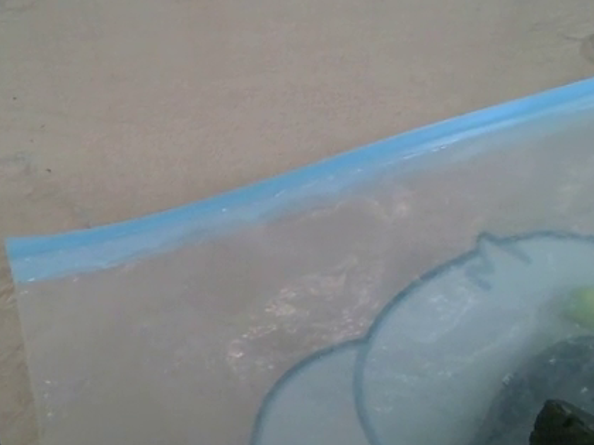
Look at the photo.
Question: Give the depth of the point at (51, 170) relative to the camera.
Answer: 23.5 centimetres

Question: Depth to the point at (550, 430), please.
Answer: 8.7 centimetres

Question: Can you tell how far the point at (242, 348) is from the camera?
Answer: 18.1 centimetres

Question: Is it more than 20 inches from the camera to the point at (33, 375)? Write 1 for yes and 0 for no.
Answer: 0

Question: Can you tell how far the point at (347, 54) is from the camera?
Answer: 29.8 centimetres

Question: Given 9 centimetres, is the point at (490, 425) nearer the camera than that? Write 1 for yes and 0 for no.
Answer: 0

